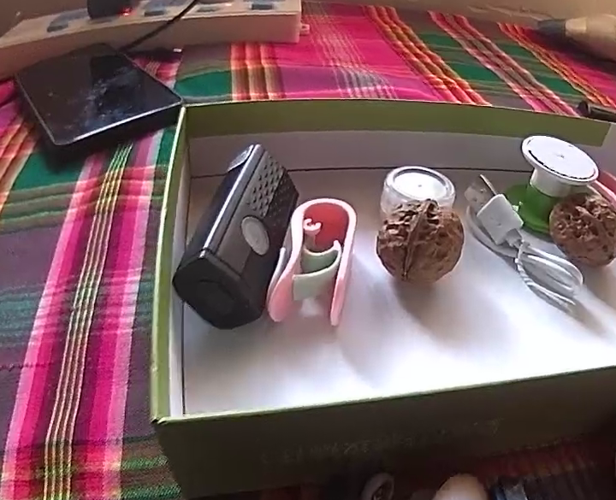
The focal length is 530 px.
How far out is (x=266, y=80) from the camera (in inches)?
12.39

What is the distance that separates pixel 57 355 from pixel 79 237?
5.9 cm

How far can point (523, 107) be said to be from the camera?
32.3cm

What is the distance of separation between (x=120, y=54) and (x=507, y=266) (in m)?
0.29

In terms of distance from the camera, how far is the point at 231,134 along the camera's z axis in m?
0.21

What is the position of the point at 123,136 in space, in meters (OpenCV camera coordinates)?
(-0.095, -0.061, 0.256)

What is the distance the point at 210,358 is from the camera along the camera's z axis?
0.15 m

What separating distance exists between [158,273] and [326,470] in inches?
2.50

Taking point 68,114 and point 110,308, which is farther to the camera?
point 68,114

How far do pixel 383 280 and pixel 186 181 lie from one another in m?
0.09

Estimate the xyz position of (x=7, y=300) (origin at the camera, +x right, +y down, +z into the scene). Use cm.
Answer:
(-11.3, 1.2, 17.3)

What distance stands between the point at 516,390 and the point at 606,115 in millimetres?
299

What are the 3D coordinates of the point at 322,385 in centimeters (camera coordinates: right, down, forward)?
(0.4, 3.8, 14.6)

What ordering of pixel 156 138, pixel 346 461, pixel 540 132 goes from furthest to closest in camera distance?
pixel 156 138 > pixel 540 132 > pixel 346 461

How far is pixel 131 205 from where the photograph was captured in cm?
21.2

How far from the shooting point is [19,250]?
19.5 centimetres

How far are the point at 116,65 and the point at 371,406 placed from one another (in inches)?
11.88

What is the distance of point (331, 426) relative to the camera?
0.10 metres

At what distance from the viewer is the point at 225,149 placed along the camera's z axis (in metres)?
0.22

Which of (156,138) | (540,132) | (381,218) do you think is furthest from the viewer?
(156,138)

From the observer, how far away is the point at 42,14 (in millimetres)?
474

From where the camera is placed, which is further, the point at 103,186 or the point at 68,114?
the point at 68,114

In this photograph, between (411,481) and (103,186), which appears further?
(103,186)
